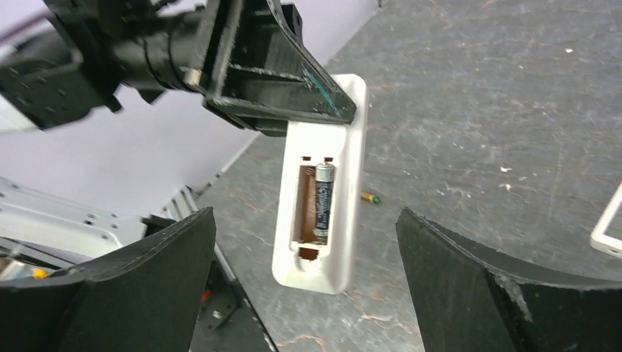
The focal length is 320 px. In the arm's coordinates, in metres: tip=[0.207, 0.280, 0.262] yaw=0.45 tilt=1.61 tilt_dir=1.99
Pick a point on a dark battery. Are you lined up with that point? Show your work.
Dark battery: pixel (325, 169)
Going straight down, the gripper lands at: (346, 250)
Gap right in the image ≈ 0.004 m
Gap up in the image ≈ 0.037 m
Image right, in the arm's axes = (cos(yaw), sin(yaw)) = (cos(0.45), sin(0.45)) = (0.900, 0.435)
Image up, in the arm's axes = (-sin(yaw), cos(yaw)) = (-0.435, 0.900)
Move = gap right × image right + gap up × image up = 0.004 × (0.900, 0.435) + 0.037 × (-0.435, 0.900) = (-0.012, 0.035) m
Goal = tip + move = (0.207, 0.280) + (-0.012, 0.035) = (0.195, 0.315) m
Distance to move = √((-0.012)² + 0.035²) = 0.037 m
Lined up (within 0.02 m)? 0.037 ≥ 0.02, so no
